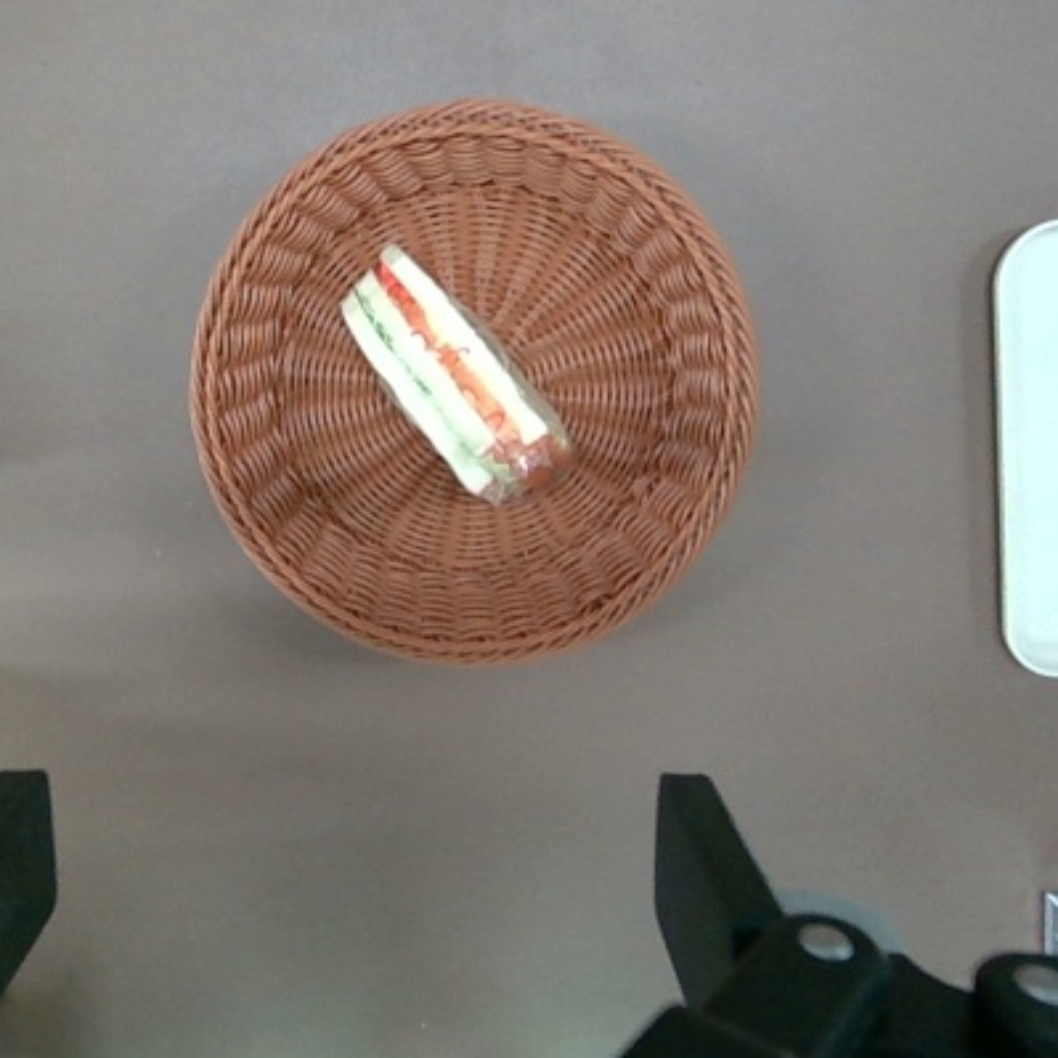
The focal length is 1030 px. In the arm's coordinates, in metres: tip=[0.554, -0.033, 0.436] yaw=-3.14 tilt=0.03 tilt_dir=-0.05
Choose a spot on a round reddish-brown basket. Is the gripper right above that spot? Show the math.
Round reddish-brown basket: pixel (547, 226)
Where the gripper would land: (438, 425)
Error right in the picture ≈ 0.060 m
Error up in the picture ≈ 0.112 m
Picture right, in the arm's axes = (cos(yaw), sin(yaw)) = (cos(-3.14), sin(-3.14)) = (-1.000, -0.002)
Picture up, in the arm's axes = (-sin(yaw), cos(yaw)) = (0.002, -1.000)
Move = error right × picture right + error up × picture up = 0.060 × (-1.000, -0.002) + 0.112 × (0.002, -1.000) = (-0.060, -0.112) m
Goal = tip + move = (0.554, -0.033) + (-0.060, -0.112) = (0.494, -0.145) m
Distance to move = √((-0.060)² + (-0.112)²) = 0.127 m
Lined up (within 0.02 m)? 0.127 ≥ 0.02, so no
